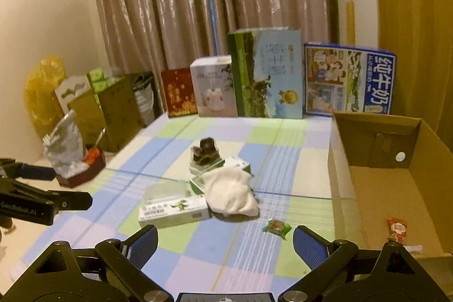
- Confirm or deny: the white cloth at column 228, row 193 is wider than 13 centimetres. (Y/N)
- N
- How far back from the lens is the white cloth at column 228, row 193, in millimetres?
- 395 millimetres
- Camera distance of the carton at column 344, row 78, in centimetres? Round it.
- 58 centimetres
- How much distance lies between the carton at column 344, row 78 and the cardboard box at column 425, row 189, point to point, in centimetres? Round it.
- 38 centimetres
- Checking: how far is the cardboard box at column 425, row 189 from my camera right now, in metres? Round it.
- 0.35 metres
